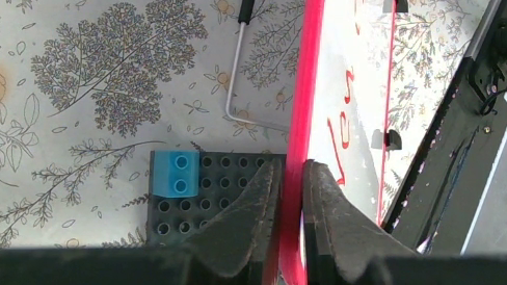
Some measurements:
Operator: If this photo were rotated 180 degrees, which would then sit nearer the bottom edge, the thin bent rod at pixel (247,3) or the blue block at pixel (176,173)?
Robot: the thin bent rod
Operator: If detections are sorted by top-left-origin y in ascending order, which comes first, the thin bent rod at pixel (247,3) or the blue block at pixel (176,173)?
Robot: the thin bent rod
